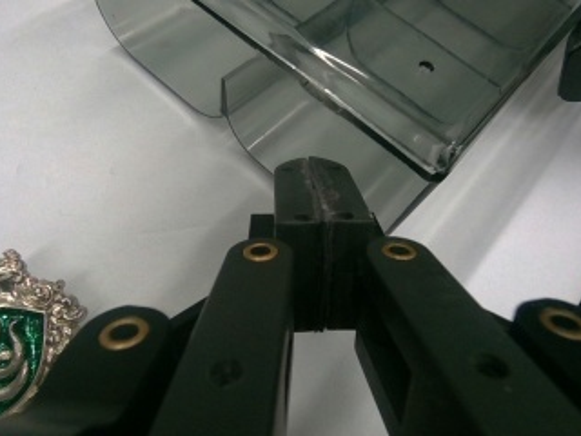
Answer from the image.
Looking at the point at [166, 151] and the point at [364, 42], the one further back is the point at [364, 42].
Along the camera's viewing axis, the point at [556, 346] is 5 cm out.
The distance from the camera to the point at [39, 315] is 9 cm.
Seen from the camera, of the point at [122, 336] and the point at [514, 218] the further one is the point at [514, 218].
